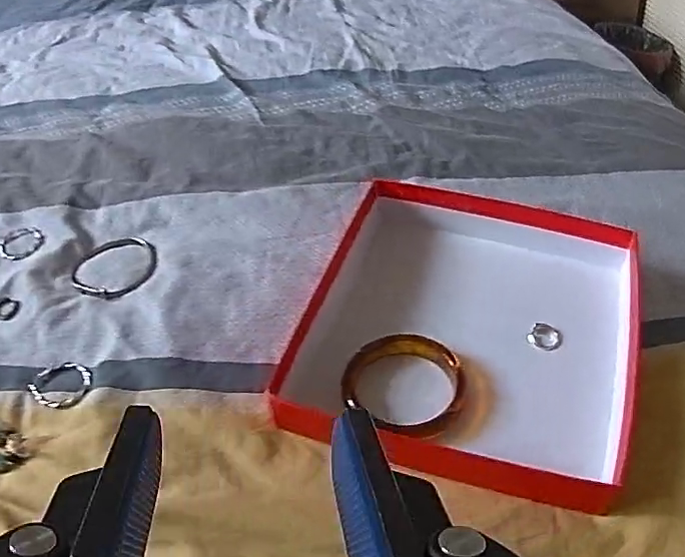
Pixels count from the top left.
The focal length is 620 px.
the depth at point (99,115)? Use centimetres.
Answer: 65.9 cm.
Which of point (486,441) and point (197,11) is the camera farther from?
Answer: Point (197,11).
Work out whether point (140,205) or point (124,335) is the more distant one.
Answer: Point (140,205).
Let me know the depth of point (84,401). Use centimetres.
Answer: 36.9 cm.
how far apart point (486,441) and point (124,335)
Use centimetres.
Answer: 25.0 cm.
